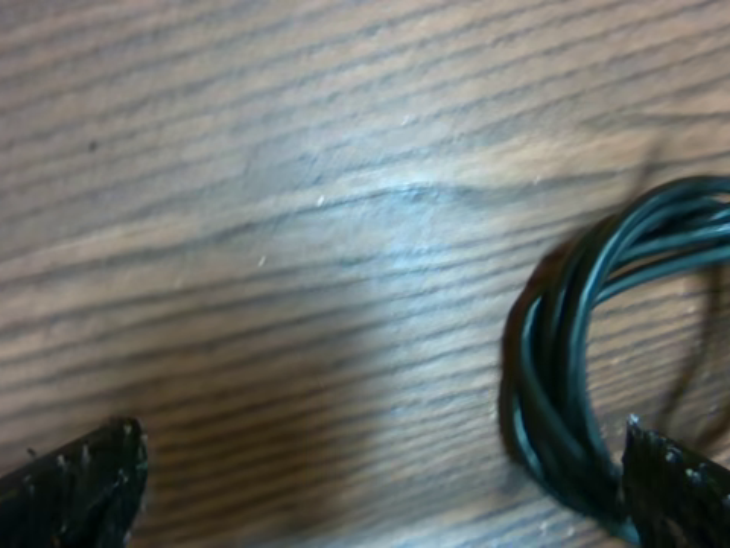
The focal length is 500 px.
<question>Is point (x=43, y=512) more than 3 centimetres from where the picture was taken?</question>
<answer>Yes</answer>
